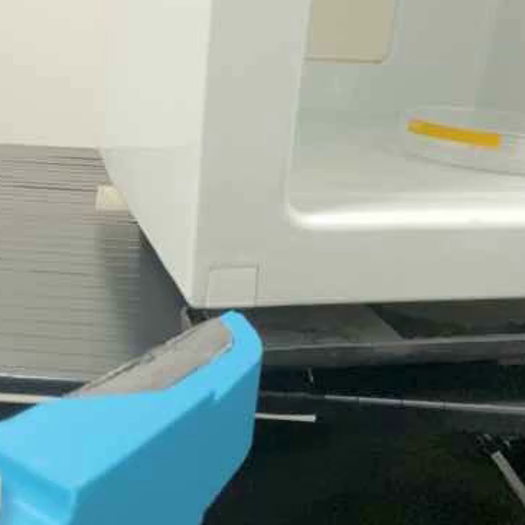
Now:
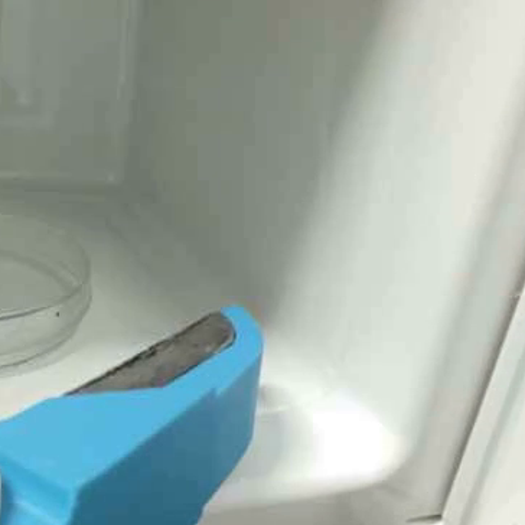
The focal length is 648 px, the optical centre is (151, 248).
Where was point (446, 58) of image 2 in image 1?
out of view
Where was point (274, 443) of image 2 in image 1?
out of view
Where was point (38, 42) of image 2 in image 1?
[430, 4]
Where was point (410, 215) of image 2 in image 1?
out of view
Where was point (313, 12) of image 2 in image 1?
out of view
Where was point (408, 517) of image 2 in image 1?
out of view
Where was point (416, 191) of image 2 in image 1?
out of view
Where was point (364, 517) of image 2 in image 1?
out of view
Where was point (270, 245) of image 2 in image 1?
out of view
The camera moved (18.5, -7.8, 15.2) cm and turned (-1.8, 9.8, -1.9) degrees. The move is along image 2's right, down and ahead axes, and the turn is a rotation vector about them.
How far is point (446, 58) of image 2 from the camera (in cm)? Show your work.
Same point in image 1: out of view, so can't triangulate
Estimated depth ~ 16.8 cm
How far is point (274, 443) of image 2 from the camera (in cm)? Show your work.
Same point in image 1: out of view, so can't triangulate
Estimated depth ~ 18.0 cm
